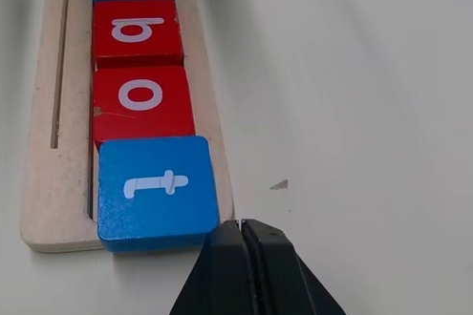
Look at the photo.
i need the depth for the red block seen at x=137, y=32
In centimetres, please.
12 cm.
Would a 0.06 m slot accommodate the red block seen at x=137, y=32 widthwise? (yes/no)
Yes.
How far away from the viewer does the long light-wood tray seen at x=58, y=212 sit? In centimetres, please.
10 cm.
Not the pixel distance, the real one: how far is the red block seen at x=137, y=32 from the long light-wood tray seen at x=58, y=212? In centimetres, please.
6 cm.
